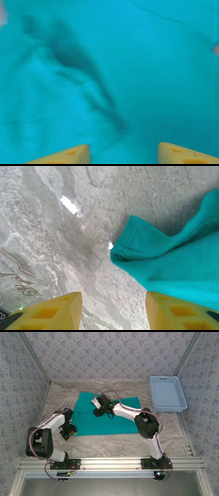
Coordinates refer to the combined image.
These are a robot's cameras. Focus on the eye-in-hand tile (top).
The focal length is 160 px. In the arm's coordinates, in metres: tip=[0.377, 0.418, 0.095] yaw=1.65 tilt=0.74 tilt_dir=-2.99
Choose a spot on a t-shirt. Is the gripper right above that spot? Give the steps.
T-shirt: at (134, 55)
Going straight down, the gripper lands at: (128, 146)
Gap right in the image ≈ 0.009 m
Gap up in the image ≈ 0.099 m
Image right, in the arm's axes = (cos(yaw), sin(yaw)) = (cos(1.65), sin(1.65)) = (-0.079, 0.997)
Image up, in the arm's axes = (-sin(yaw), cos(yaw)) = (-0.997, -0.079)
Move = gap right · image right + gap up · image up = 0.009 · (-0.079, 0.997) + 0.099 · (-0.997, -0.079) = (-0.099, 0.001) m
Goal = tip + move = (0.377, 0.418) + (-0.099, 0.001) = (0.278, 0.419) m
Distance to move = √((-0.099)² + 0.001²) = 0.099 m
Lined up (within 0.02 m)? 0.099 ≥ 0.02, so no
